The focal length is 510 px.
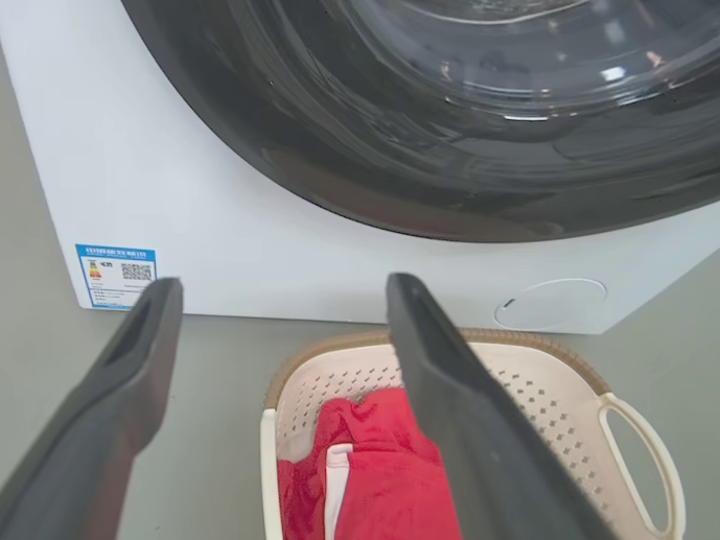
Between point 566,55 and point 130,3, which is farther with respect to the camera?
point 566,55

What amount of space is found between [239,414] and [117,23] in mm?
366

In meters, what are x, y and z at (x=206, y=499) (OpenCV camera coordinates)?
(-0.134, 0.200, 0.453)

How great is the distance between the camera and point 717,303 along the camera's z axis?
743 millimetres

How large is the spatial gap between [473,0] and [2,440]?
0.52 meters

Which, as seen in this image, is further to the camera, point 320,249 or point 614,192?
point 320,249

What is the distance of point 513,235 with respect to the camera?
0.40 m

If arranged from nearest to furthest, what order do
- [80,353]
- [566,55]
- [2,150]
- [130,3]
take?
[130,3], [566,55], [80,353], [2,150]

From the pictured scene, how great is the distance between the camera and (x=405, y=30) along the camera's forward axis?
297 millimetres

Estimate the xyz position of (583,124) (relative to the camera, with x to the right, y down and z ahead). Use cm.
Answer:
(14.5, -9.5, 34.3)

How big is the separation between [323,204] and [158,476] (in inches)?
11.39

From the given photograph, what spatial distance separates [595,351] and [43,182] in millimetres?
610

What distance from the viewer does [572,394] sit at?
18.48 inches

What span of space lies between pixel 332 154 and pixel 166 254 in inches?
8.32

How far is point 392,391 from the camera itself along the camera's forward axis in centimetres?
45.5

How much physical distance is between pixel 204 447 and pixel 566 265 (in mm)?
386

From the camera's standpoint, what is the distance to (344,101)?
0.30 metres

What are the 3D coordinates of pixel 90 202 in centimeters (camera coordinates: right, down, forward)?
(-21.5, -5.3, 38.3)

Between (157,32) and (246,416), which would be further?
(246,416)

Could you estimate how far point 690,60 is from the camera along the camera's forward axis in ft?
1.06

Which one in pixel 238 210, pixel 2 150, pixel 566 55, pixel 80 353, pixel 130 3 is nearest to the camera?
pixel 130 3

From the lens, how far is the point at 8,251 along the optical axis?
0.54 metres

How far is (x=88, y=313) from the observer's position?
525mm
